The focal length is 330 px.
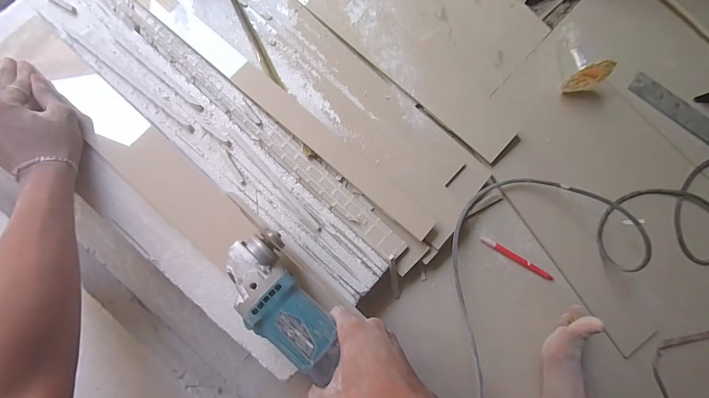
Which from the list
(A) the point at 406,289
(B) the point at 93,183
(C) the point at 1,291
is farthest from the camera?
(A) the point at 406,289

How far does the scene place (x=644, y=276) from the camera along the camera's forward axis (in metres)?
0.519

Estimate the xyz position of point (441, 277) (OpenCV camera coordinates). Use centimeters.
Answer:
(13.5, 12.2, 51.8)

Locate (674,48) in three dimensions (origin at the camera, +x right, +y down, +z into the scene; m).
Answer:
(0.563, -0.266, 0.586)

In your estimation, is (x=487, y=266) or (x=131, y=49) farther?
(x=487, y=266)

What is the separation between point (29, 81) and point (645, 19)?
0.934m

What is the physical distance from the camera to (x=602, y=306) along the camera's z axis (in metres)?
0.524

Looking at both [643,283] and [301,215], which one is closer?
[301,215]

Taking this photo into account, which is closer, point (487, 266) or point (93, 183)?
point (93, 183)

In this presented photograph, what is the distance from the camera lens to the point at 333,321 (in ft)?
1.179

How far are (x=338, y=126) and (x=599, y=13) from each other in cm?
50.4

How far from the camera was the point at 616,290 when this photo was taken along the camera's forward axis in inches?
20.66

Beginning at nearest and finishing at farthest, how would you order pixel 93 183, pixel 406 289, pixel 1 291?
pixel 1 291, pixel 93 183, pixel 406 289

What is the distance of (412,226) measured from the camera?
1.508 ft

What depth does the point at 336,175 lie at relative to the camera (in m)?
0.471

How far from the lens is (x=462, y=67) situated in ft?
1.795

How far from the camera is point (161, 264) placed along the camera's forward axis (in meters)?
0.419

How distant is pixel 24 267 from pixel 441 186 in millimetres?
469

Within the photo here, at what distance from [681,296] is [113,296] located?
2.791ft

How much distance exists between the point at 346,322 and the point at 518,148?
0.396 meters

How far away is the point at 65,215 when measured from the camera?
0.356m

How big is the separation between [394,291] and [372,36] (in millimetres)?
396

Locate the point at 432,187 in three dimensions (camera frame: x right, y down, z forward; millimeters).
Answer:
(114, -16, 488)
